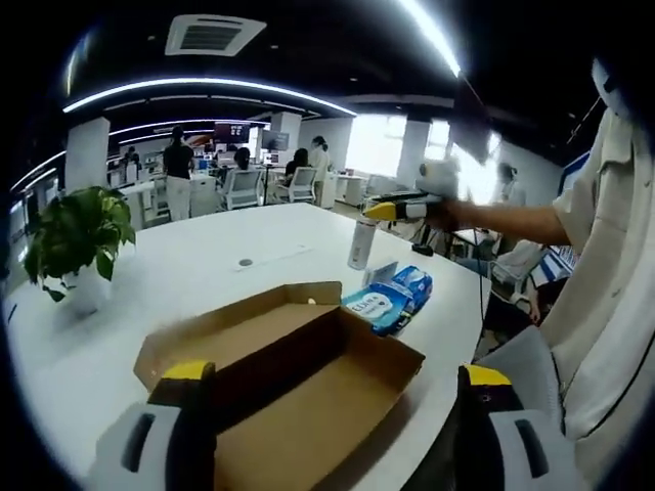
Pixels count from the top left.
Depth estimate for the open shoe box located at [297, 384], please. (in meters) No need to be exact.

Approximately 0.28 m.

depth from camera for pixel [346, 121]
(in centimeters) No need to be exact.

Looks like 460 cm.

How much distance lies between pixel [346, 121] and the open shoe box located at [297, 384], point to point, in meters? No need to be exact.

That's roughly 5.82 m.

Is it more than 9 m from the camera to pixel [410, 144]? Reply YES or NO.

NO

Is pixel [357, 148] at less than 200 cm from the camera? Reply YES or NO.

NO

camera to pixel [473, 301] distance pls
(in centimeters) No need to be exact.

Close to 57 cm.

